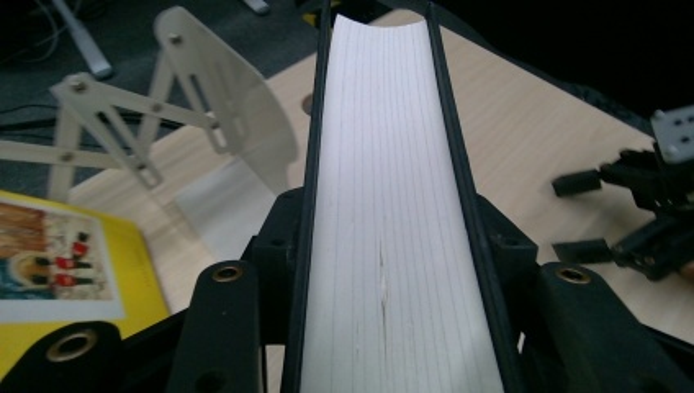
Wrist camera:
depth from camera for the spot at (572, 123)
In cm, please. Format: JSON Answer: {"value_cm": 43.0}
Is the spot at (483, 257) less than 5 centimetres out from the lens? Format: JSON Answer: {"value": false}
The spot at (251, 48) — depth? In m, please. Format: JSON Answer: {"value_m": 1.502}
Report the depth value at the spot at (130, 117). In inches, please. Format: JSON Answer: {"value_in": 51.4}
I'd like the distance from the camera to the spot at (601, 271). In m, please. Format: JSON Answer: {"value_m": 0.326}
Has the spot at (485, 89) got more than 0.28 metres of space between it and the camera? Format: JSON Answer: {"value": true}
